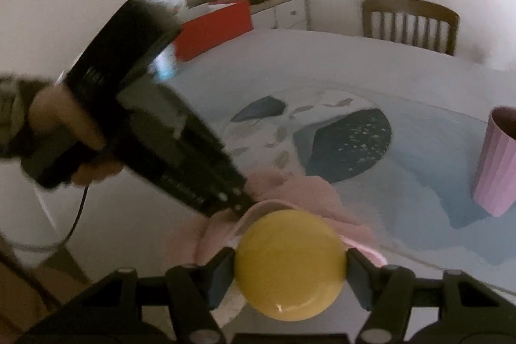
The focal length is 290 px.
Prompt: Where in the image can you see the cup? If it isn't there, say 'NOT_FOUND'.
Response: (x=512, y=161)

